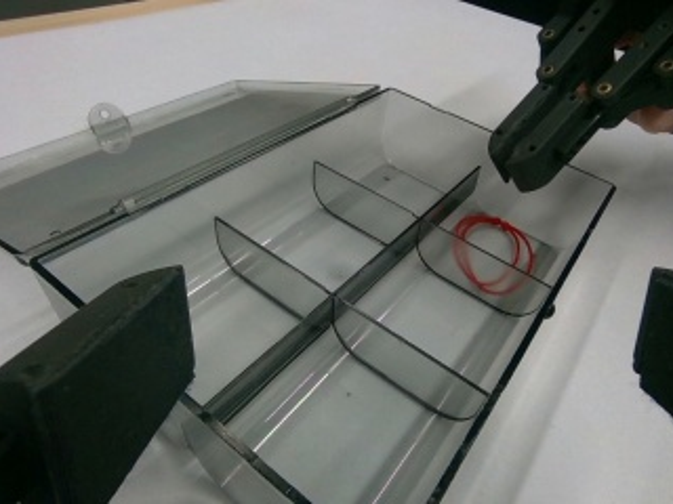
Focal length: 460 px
Depth comparison of the surface at (251,133) and the surface at (362,467): the farther is the surface at (251,133).
In this image, the depth of the surface at (564,397) is roughly 6 in.
The real-world distance between the surface at (667,280) and the surface at (507,36) is approximately 19 in.
Depth-wise, of the surface at (219,242) and the surface at (331,385), the nearer is the surface at (331,385).
From where the picture was taken, the surface at (507,36) is about 19 in away.
